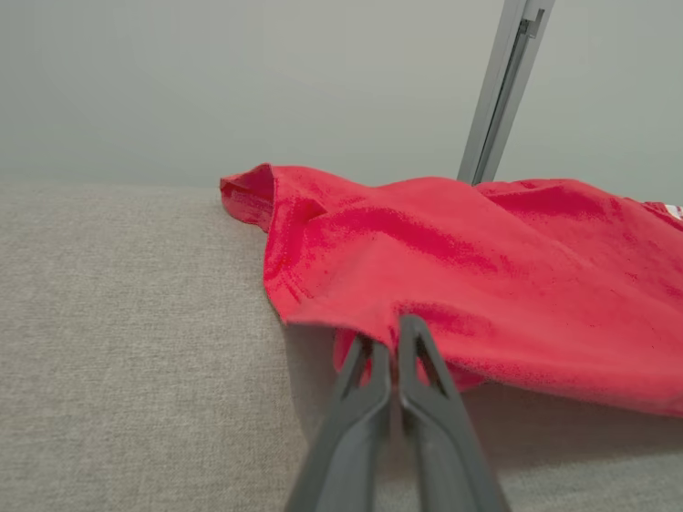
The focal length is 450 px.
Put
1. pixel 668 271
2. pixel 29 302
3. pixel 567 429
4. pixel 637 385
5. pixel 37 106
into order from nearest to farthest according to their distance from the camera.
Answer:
pixel 637 385 → pixel 567 429 → pixel 29 302 → pixel 668 271 → pixel 37 106

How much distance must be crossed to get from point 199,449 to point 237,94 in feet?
1.668

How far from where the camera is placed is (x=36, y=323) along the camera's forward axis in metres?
0.214

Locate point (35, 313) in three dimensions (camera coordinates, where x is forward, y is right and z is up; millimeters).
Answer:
(220, -139, -27)

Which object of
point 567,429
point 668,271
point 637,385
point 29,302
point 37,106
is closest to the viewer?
point 637,385

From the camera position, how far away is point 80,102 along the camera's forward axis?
57.7 cm

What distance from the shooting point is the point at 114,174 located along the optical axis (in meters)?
0.625

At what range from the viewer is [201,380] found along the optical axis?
0.623ft

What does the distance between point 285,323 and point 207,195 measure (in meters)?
0.162

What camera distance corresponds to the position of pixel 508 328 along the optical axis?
167mm

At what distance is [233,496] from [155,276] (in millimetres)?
136

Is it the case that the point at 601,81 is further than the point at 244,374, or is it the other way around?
the point at 601,81

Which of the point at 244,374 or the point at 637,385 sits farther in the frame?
the point at 244,374

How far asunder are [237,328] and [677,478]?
0.667 ft

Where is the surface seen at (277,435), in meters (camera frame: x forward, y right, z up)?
(0.169, -0.024, -0.068)

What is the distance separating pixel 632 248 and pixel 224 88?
494 millimetres

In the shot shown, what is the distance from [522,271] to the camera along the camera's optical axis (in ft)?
0.734

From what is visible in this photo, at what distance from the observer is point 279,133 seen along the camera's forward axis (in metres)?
0.620

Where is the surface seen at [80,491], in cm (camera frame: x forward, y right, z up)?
(14.9, -8.5, -7.7)

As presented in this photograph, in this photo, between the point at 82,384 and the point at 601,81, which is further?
the point at 601,81

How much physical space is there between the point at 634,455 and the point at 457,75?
21.42 inches

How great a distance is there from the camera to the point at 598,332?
7.82 inches

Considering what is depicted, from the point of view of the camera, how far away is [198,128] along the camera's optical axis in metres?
0.607
